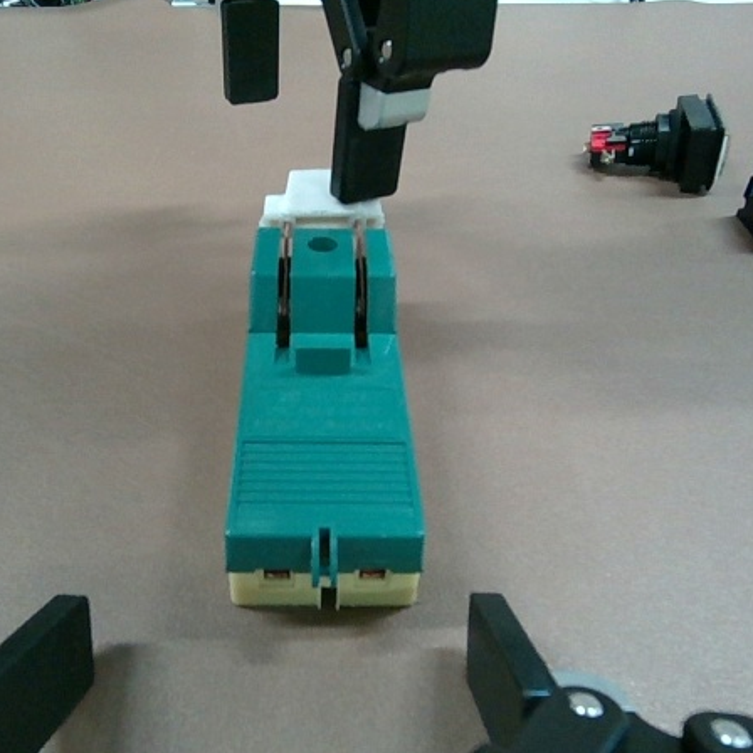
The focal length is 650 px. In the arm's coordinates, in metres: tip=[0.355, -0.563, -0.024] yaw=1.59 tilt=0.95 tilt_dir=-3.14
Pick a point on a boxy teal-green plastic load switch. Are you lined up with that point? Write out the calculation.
Boxy teal-green plastic load switch: pixel (321, 463)
Spot straight below the gripper: (277, 631)
Error right in the picture ≈ 0.011 m
Error up in the picture ≈ 0.019 m
Picture right, in the arm's axes = (cos(yaw), sin(yaw)) = (cos(1.59), sin(1.59)) = (-0.019, 1.000)
Picture up, in the arm's axes = (-sin(yaw), cos(yaw)) = (-1.000, -0.019)
Move = error right * picture right + error up * picture up = 0.011 * (-0.019, 1.000) + 0.019 * (-1.000, -0.019) = (-0.019, 0.011) m
Goal = tip + move = (0.355, -0.563) + (-0.019, 0.011) = (0.336, -0.552) m
Length of the move = sqrt((-0.019)^2 + 0.011^2) = 0.022 m
Lined up (within 0.02 m)? 0.022 >= 0.02, so no
